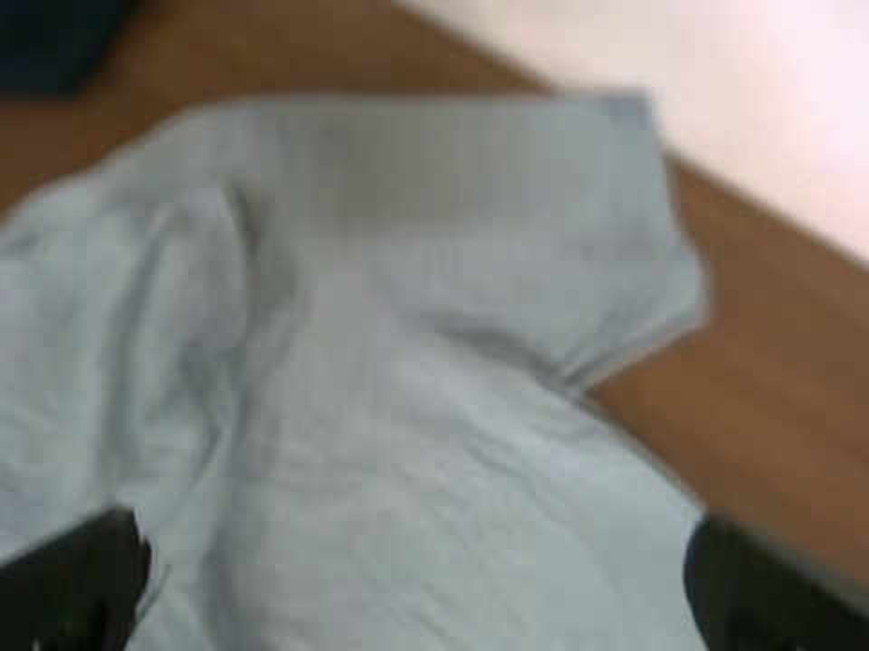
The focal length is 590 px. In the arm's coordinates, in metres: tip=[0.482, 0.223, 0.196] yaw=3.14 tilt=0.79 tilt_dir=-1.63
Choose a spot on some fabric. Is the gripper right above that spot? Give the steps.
Fabric: pixel (268, 340)
Going straight down, the gripper lands at: (391, 542)
Error right in the image: about -0.067 m
Error up in the image: about 0.101 m
Image right, in the arm's axes = (cos(yaw), sin(yaw)) = (cos(3.14), sin(3.14)) = (-1.000, 0.002)
Image up, in the arm's axes = (-sin(yaw), cos(yaw)) = (-0.002, -1.000)
Move = error right * image right + error up * image up = -0.067 * (-1.000, 0.002) + 0.101 * (-0.002, -1.000) = (0.067, -0.101) m
New position = tip + move = (0.482, 0.223) + (0.067, -0.101) = (0.549, 0.122) m
Length of the move = sqrt(0.067^2 + (-0.101)^2) = 0.121 m
Lined up (within 0.02 m)? 0.121 >= 0.02, so no
